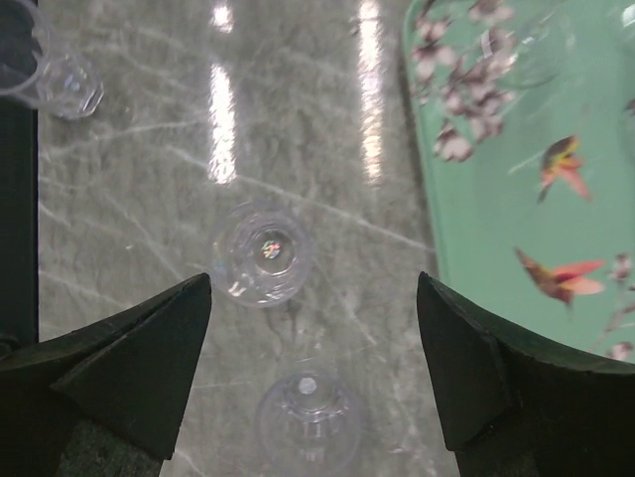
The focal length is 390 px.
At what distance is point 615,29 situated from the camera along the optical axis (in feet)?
0.984

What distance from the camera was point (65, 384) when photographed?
0.068 meters

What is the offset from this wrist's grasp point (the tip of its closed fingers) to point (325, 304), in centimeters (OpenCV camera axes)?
(0.6, 3.4, 15.3)

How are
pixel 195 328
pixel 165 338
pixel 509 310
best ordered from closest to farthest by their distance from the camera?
pixel 165 338, pixel 195 328, pixel 509 310

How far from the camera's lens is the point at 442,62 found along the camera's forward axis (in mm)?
302

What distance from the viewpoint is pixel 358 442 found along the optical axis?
30.0 centimetres

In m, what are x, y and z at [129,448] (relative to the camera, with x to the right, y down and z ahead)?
(-0.045, 0.049, 0.089)

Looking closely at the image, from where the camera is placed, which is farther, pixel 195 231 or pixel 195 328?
pixel 195 231

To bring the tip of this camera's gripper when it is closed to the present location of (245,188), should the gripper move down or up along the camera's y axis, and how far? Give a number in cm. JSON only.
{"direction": "up", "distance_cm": 5.6}

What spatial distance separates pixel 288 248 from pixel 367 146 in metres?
0.101

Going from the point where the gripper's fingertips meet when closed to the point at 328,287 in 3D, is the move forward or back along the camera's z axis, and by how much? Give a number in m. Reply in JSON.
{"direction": "forward", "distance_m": 0.153}

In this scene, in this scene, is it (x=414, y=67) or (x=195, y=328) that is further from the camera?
(x=414, y=67)

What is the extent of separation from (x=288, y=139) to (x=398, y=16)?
0.431 ft

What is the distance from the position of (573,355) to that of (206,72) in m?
0.313

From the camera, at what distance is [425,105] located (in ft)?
0.988

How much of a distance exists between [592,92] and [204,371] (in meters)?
0.370

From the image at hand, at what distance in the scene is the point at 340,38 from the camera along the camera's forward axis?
30.7 centimetres

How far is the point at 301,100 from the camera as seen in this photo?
306 mm

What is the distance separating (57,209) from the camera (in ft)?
1.008

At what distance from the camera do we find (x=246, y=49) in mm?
308

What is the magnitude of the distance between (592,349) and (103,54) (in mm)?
447

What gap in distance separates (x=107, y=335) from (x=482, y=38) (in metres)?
0.326

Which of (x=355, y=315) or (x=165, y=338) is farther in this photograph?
(x=355, y=315)

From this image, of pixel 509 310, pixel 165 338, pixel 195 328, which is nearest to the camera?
pixel 165 338

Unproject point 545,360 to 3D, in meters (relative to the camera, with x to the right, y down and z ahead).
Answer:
(0.039, 0.022, 0.069)

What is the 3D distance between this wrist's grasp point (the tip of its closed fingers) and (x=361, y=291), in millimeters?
158

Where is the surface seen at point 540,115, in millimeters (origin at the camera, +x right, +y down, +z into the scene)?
(166, -93, 299)
